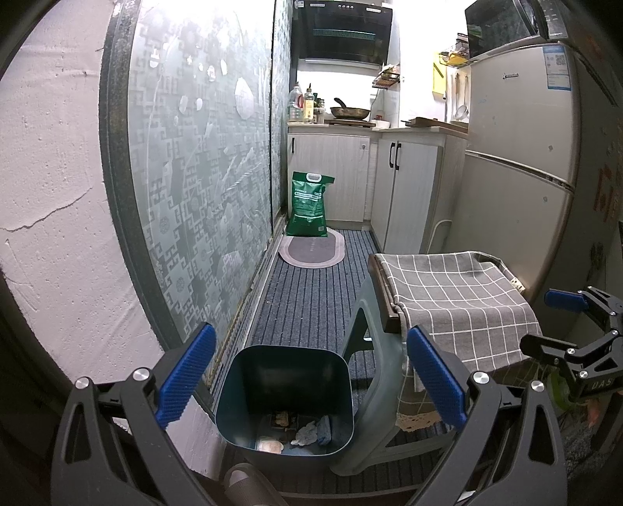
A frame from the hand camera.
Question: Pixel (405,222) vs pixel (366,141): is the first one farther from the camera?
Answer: nope

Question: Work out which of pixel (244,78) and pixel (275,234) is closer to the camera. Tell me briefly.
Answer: Closer: pixel (244,78)

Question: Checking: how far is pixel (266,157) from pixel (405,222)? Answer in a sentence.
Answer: It comes to 26.4 in.

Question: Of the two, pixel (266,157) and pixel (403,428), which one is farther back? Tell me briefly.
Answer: Pixel (266,157), I'd say.

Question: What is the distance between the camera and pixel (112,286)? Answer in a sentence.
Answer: I'd say 7.2 in.

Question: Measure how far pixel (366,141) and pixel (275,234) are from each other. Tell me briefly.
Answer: Straight line: 33.3 in.

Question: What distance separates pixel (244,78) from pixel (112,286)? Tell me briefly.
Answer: Straight line: 27.8 in.

